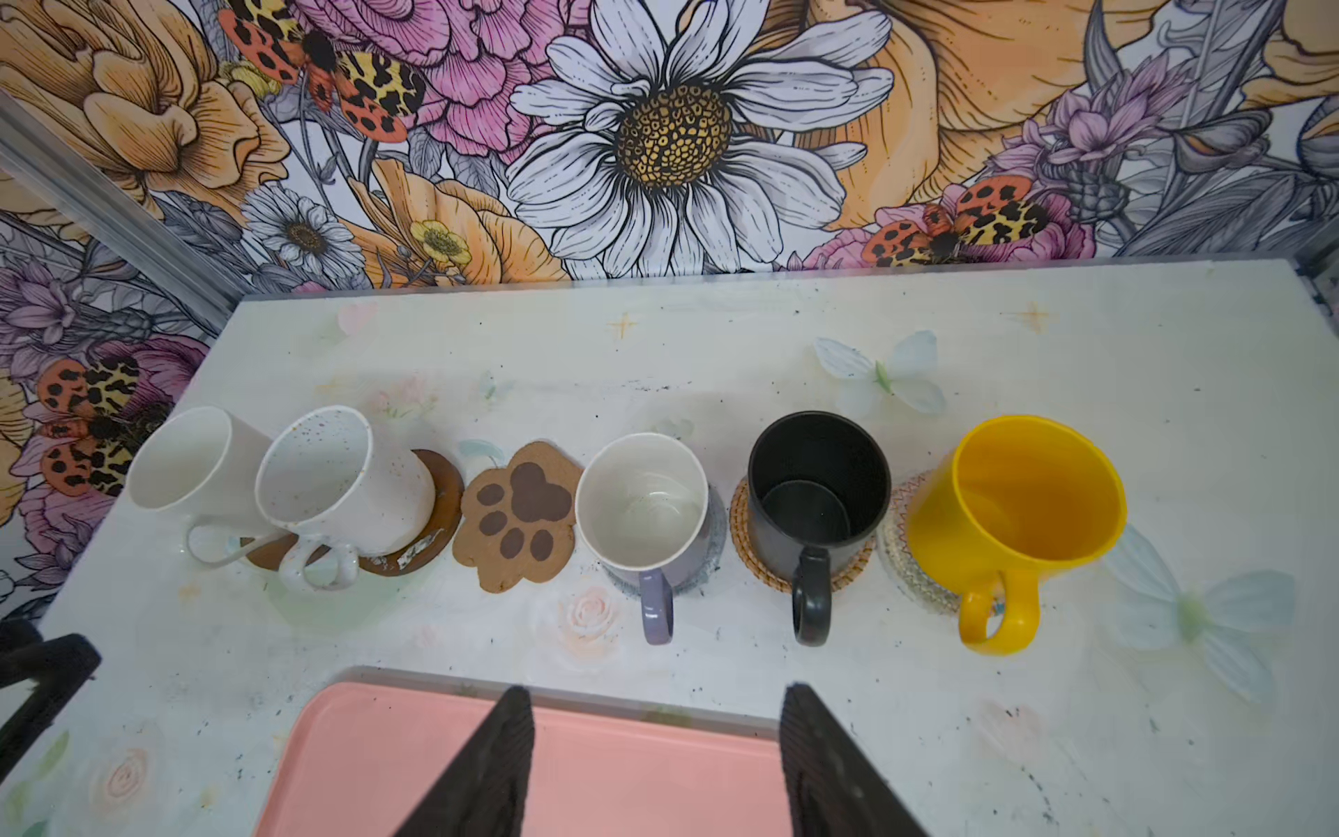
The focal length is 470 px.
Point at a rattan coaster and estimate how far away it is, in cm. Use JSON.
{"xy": [918, 585], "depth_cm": 32.9}
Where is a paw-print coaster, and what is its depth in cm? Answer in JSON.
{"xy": [513, 538], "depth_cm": 39.4}
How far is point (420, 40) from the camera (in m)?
0.36
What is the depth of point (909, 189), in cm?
41.7
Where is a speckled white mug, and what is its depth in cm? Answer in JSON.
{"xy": [360, 513], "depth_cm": 33.2}
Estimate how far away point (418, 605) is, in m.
0.39
